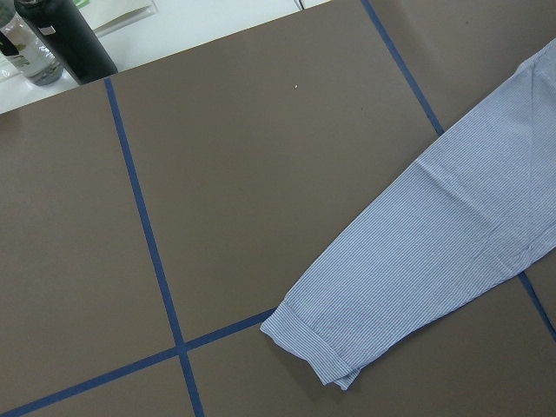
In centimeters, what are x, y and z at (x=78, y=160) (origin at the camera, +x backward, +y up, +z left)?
(-55.2, 6.9, 27.3)

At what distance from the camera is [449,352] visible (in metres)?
0.451

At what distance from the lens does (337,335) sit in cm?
45.8

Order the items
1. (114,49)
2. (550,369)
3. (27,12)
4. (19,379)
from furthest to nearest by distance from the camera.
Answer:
1. (114,49)
2. (27,12)
3. (19,379)
4. (550,369)

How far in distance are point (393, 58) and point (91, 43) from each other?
17.85 inches

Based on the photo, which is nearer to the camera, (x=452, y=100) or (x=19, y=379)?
(x=19, y=379)

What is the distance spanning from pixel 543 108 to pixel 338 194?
0.983ft

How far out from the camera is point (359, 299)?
1.544 feet

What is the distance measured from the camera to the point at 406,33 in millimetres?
587

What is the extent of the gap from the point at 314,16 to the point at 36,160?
448mm

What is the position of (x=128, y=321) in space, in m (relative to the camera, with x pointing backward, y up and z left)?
(-0.481, -0.132, 0.179)

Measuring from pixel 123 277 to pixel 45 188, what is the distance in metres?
0.171

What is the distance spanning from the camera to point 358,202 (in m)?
0.511

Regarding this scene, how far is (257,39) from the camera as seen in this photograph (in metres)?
0.597

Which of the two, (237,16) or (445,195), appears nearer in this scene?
(445,195)

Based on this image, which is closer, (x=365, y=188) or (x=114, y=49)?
(x=365, y=188)

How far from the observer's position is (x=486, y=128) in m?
0.531

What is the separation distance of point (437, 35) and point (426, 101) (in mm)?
112

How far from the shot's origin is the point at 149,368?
18.22 inches

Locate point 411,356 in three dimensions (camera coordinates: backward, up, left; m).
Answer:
(-0.452, -0.163, -0.149)

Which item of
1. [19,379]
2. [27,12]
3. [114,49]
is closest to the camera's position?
[19,379]

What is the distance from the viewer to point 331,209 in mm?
510

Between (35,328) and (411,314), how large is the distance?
1.462 feet
